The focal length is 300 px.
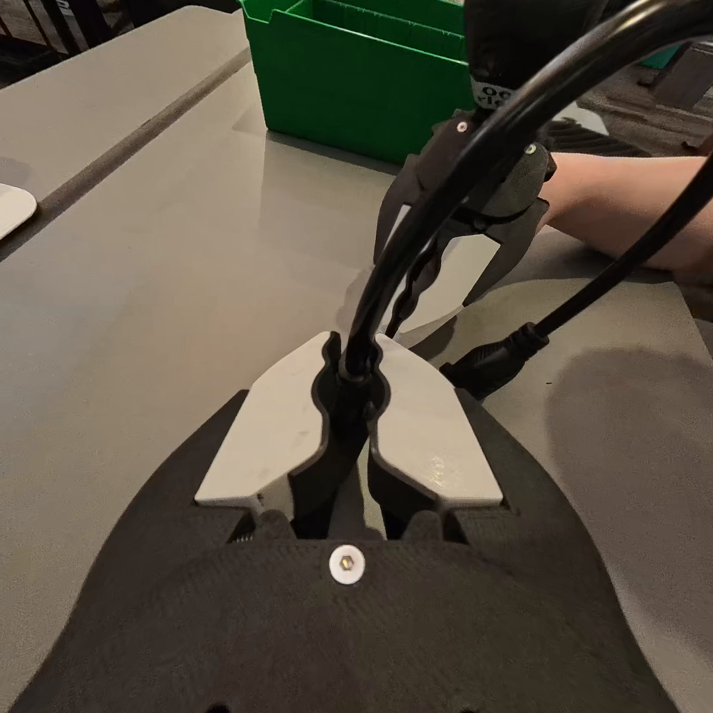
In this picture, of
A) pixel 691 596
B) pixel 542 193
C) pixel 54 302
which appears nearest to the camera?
pixel 691 596

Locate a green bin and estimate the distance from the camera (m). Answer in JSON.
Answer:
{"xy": [358, 88], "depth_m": 0.298}

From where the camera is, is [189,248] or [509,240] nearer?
[509,240]

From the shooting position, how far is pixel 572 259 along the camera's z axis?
1.040 ft

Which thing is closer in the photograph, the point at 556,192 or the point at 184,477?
the point at 184,477

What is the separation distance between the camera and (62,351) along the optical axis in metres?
0.191

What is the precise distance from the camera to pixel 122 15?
1.990m

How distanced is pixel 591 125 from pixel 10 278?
0.785 m

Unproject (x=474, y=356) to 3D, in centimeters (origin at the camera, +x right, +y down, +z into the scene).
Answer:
(7.6, 0.0, 19.2)

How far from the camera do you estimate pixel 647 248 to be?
0.387 feet

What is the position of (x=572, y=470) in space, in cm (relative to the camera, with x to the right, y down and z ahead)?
(14.4, 7.6, 19.9)

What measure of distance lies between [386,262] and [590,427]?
222 millimetres

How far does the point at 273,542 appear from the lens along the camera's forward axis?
0.173ft

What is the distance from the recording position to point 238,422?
0.082m

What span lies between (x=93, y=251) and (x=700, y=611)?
46.3 cm

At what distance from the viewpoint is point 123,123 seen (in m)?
0.325

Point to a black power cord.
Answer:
[482, 146]

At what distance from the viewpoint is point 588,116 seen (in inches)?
20.98

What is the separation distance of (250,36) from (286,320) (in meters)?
0.286
